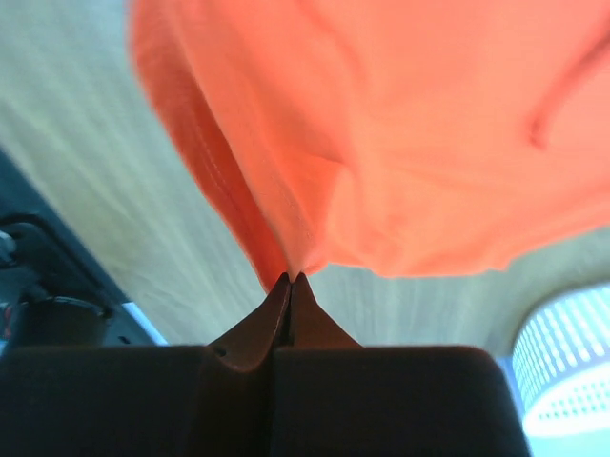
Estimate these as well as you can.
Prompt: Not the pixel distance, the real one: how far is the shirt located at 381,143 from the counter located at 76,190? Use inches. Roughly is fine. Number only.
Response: 7

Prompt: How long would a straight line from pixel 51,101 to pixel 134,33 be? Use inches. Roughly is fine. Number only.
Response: 2

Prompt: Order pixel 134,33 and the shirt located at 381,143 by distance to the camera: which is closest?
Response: pixel 134,33

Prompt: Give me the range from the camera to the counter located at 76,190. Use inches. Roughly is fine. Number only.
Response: 9

